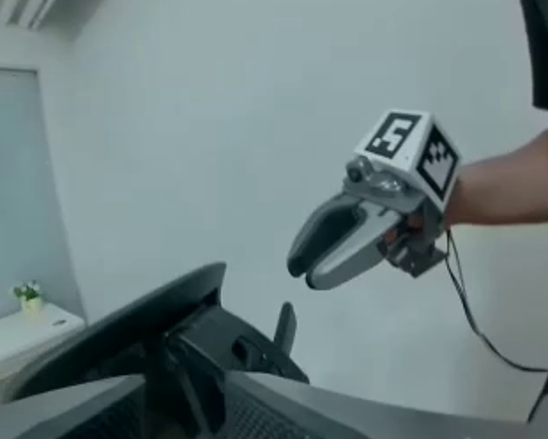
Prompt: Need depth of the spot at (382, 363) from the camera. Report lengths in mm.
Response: approximately 993 millimeters

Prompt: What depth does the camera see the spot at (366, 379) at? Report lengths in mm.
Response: approximately 1017 millimeters

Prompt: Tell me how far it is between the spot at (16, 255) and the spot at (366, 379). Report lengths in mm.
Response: approximately 1975 millimeters

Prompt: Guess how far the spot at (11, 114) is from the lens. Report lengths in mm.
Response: approximately 1138 millimeters

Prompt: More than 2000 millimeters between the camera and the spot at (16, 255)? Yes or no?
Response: no

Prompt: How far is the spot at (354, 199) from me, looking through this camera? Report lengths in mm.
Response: approximately 306 millimeters

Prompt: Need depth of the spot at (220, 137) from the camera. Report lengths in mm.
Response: approximately 1151 millimeters

